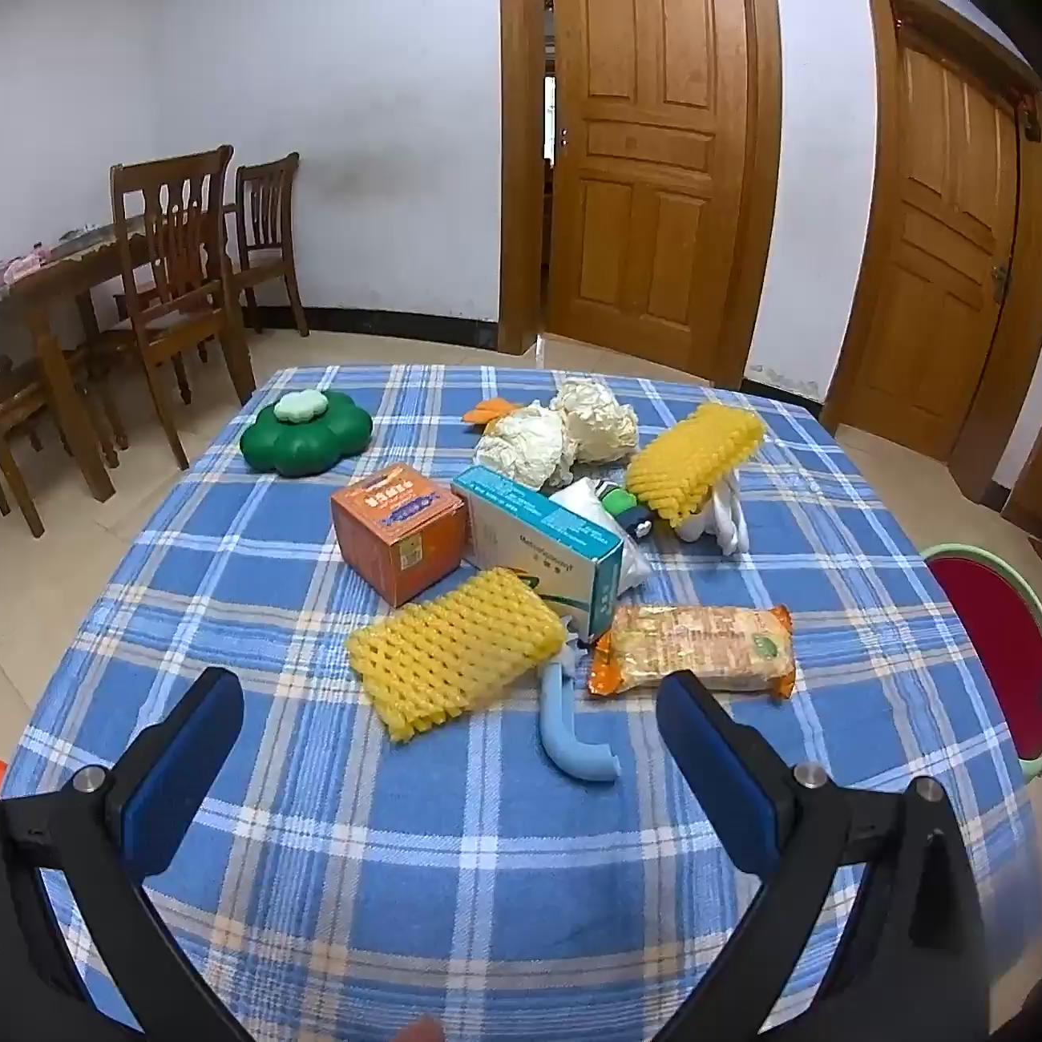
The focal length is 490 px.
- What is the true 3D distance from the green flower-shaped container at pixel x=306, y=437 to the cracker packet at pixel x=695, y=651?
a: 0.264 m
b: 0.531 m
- a
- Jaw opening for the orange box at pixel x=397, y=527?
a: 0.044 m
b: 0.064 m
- b
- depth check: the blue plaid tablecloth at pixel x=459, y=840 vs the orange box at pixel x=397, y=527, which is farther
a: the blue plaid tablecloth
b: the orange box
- b
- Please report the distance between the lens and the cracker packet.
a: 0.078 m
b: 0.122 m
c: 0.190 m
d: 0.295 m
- c
